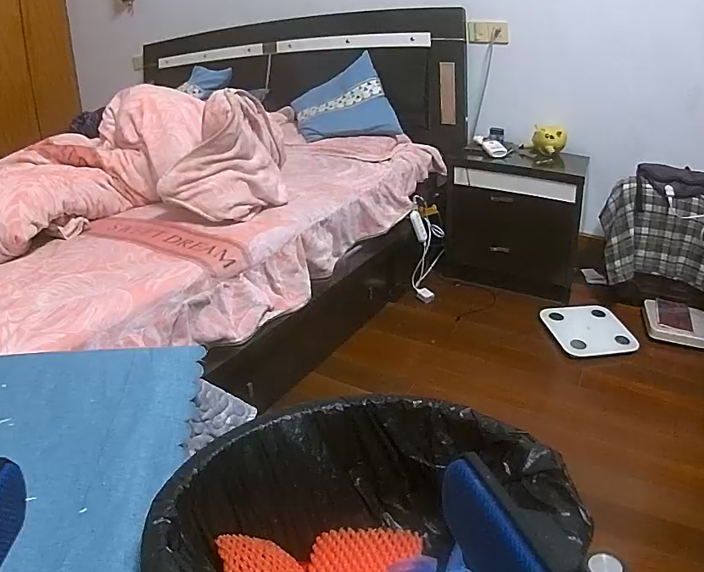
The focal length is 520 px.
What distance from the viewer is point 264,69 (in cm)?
245.1

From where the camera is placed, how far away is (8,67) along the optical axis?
2.77 metres

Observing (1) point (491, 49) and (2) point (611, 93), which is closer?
(2) point (611, 93)

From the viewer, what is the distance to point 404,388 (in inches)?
55.54

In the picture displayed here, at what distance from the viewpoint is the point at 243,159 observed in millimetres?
1299

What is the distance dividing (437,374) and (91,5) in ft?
10.90

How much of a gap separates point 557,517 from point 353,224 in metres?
1.26

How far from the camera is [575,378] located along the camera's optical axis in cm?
141.4

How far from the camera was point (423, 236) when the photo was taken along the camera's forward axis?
5.937 feet

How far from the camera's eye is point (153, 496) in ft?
1.37

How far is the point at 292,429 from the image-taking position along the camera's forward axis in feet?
1.62

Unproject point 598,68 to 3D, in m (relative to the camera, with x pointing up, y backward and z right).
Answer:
(0.838, -1.765, 1.009)

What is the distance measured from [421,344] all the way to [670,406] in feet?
2.65

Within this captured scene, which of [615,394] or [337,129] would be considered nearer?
[615,394]

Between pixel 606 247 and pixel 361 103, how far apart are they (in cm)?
110.9

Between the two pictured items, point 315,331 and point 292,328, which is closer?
point 292,328

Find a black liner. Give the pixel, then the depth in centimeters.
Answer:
[183,547], 35.0 centimeters

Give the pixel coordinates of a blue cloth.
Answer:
(30, 462)

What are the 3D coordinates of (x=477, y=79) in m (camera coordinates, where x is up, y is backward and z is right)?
(0.852, -2.033, 0.559)
